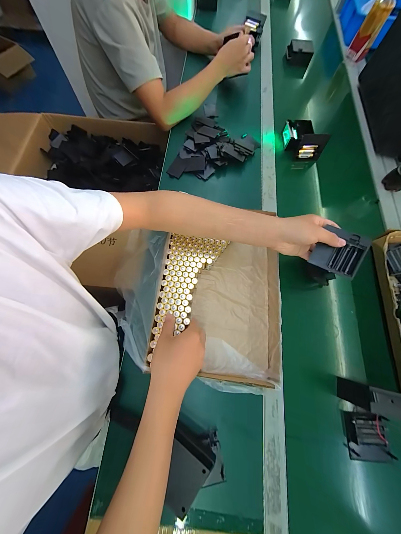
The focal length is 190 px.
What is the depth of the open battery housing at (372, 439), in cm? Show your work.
Edge pixels: (341, 410), (397, 459)
Physical size ≈ 14.5 cm
Size in pixels = √((397 - 341)² + (459 - 410)²) = 74 px
Distance = focal length · physical size / size in pixels = 190 · 14.5 / 74 = 37.2 cm
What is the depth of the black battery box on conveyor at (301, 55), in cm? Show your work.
Edge pixels: (285, 53), (313, 53)
Physical size ≈ 11.4 cm
Size in pixels = 313 - 285 = 28 px
Distance = focal length · physical size / size in pixels = 190 · 11.4 / 28 = 77.4 cm
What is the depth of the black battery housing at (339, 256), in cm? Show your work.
Edge pixels: (316, 243), (362, 262)
Physical size ≈ 9.1 cm
Size in pixels = √((362 - 316)² + (262 - 243)²) = 50 px
Distance = focal length · physical size / size in pixels = 190 · 9.1 / 50 = 34.6 cm
